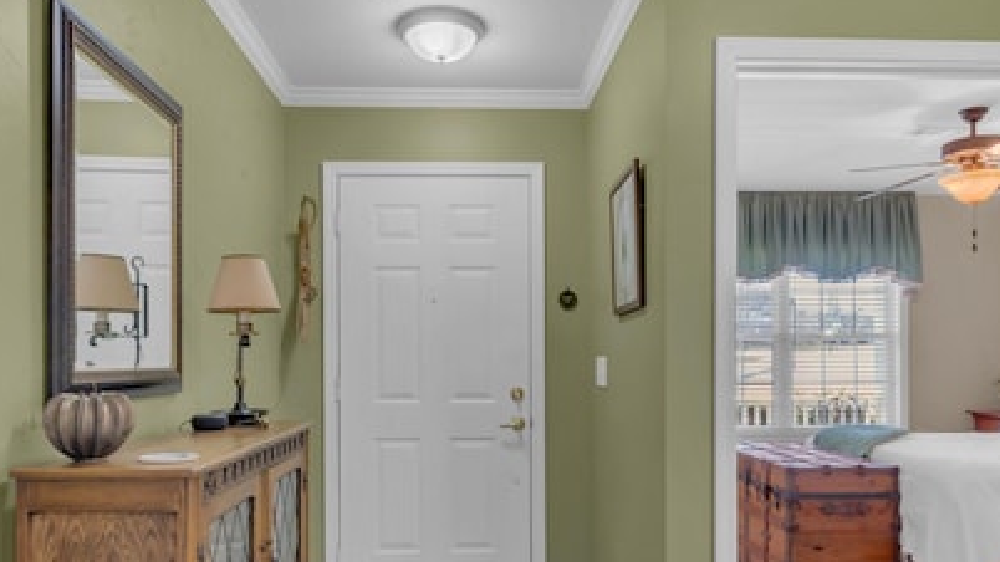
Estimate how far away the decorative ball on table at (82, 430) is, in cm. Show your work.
Opposite edges: (42, 424), (134, 424)
Physical size ~ 17.3 cm
Size in pixels = 134 - 42 = 92 px
Focal length ~ 840 px
Distance = focal length * physical size / size in pixels = 840 * 17.3 / 92 = 158.0 cm
